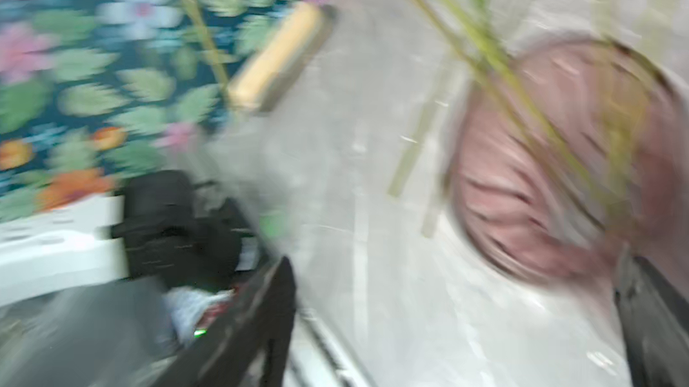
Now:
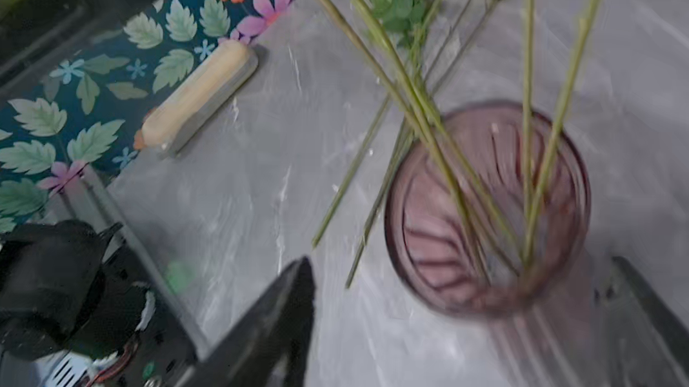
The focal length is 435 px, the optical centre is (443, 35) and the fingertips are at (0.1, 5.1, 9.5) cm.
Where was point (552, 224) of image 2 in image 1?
[643, 176]
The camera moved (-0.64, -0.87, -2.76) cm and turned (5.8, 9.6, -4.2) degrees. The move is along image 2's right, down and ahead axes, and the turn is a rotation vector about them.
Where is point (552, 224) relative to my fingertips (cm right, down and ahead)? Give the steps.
In image 1: (643, 176)
Lens distortion: small
Without the rotation = (643, 176) rotated by (-5.8, -9.6, 4.2) degrees = (554, 228)
Shift in y = 228 - 224 = 4 px, too small to triangulate
Depth: about 19.4 cm
Right of the camera: about 4.9 cm
Down from the camera: about 7.9 cm
Offset = (right, down, depth) - fingertips = (4.9, 7.9, 19.4) - (0.1, 5.1, 9.5) = (4.8, 2.8, 9.9) cm
Between the fingers? no
